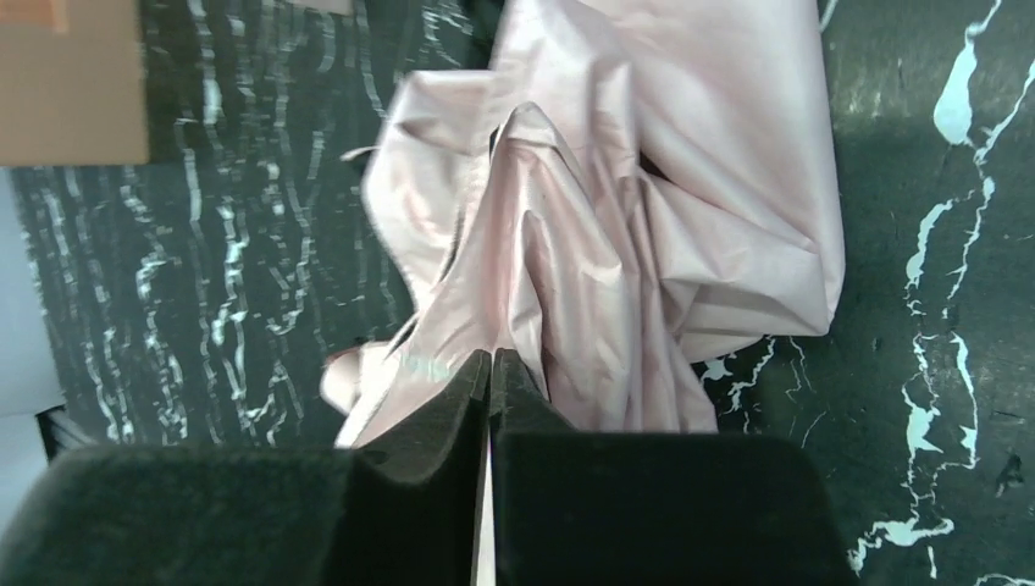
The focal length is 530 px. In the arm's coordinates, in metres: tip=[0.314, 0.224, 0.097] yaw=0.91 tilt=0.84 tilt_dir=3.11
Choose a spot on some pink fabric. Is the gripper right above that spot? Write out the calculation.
Pink fabric: at (626, 271)
Spot straight below the gripper: (608, 301)
Error right in the image ≈ 0.031 m
Error up in the image ≈ 0.025 m
Image right, in the arm's axes = (cos(yaw), sin(yaw)) = (cos(0.91), sin(0.91)) = (0.614, 0.790)
Image up, in the arm's axes = (-sin(yaw), cos(yaw)) = (-0.790, 0.614)
Move = error right × image right + error up × image up = 0.031 × (0.614, 0.790) + 0.025 × (-0.790, 0.614) = (-0.001, 0.040) m
New position = tip + move = (0.314, 0.224) + (-0.001, 0.040) = (0.313, 0.264) m
Length of the move = √((-0.001)² + 0.040²) = 0.040 m
Lined up (within 0.02 m)? 0.040 ≥ 0.02, so no
